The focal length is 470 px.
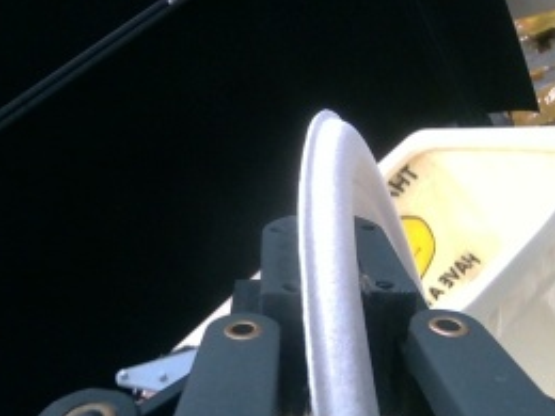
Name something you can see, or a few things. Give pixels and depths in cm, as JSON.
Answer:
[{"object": "bin", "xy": [515, 252], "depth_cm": 23.3}]

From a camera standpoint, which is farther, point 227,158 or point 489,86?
point 489,86

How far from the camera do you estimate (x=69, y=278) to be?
1.283 metres

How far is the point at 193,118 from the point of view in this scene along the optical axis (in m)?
1.345

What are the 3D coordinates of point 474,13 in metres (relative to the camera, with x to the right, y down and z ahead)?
(0.617, -0.608, 1.464)

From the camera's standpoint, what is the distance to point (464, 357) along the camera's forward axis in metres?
0.065

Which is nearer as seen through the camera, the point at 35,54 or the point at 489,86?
the point at 35,54

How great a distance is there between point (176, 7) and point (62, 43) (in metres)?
0.311

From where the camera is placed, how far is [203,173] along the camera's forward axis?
1.391m

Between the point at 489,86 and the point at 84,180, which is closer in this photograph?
the point at 84,180

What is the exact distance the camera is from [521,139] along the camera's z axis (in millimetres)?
309

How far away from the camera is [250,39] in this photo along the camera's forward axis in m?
1.376

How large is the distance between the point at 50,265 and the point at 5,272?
109 millimetres

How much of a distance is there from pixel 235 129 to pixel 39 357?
86.5cm

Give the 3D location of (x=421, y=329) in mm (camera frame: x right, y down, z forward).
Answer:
(23, 19, 73)

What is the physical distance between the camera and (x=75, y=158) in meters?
1.230

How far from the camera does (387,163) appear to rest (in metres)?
0.390

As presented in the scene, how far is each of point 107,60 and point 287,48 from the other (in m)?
0.529
